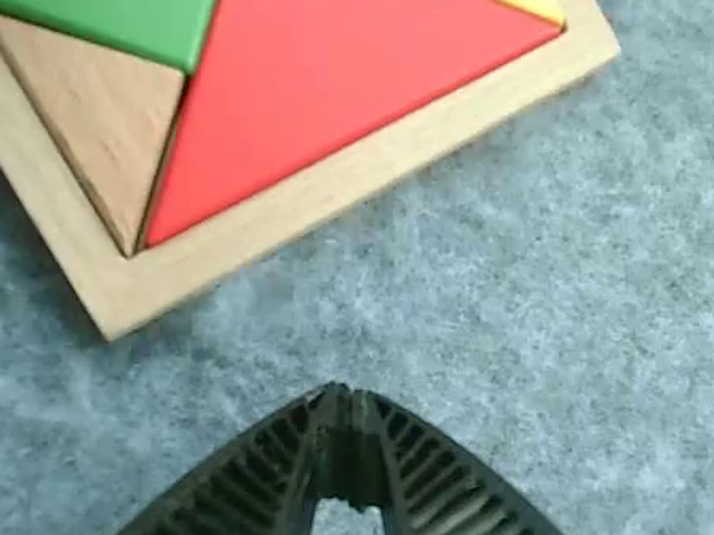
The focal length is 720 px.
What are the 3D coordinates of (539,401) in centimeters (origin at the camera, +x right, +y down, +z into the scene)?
(3.8, 2.8, 14.8)

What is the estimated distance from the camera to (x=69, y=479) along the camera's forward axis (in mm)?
127

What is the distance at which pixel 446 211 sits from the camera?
14.9 cm

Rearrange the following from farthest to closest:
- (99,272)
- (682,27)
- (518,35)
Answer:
1. (682,27)
2. (518,35)
3. (99,272)

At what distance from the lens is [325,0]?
139 mm

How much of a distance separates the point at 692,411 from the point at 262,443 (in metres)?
0.100

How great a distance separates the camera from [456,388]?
14.5 centimetres

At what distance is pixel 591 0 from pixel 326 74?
6.3 centimetres

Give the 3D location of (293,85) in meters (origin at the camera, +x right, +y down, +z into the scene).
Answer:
(-0.012, -0.034, 0.136)

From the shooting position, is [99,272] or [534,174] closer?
[99,272]

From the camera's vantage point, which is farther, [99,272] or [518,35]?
[518,35]

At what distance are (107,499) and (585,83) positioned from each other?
130 mm

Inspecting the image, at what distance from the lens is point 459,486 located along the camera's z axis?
96 mm

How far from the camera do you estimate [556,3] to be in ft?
0.499

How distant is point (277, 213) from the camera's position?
132 millimetres

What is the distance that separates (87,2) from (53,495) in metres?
0.085

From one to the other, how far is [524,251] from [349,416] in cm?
5.7

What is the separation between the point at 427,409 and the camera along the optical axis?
0.143 metres

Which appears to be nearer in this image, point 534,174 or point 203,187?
point 203,187

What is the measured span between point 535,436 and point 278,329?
0.058 m

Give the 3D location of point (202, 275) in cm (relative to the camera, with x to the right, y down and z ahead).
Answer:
(-2.7, 0.1, 12.8)

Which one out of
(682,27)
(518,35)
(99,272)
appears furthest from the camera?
(682,27)

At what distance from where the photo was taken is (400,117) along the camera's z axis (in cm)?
14.1
